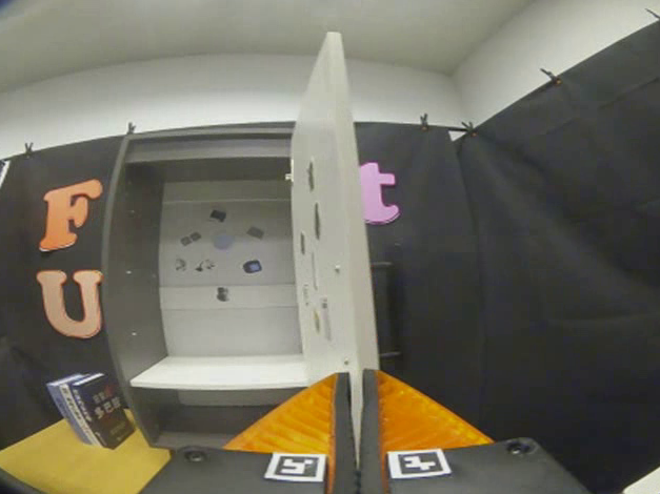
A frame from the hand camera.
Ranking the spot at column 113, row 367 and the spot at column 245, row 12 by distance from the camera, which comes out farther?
the spot at column 245, row 12

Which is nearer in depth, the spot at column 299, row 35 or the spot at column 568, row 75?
the spot at column 568, row 75

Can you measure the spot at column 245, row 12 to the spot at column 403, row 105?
1.44 m

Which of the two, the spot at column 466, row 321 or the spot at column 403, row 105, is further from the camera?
the spot at column 403, row 105

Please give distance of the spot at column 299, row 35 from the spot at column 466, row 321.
2.42 m

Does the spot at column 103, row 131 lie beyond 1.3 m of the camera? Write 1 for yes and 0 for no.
1

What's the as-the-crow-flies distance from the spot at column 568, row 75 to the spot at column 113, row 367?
1.90 m

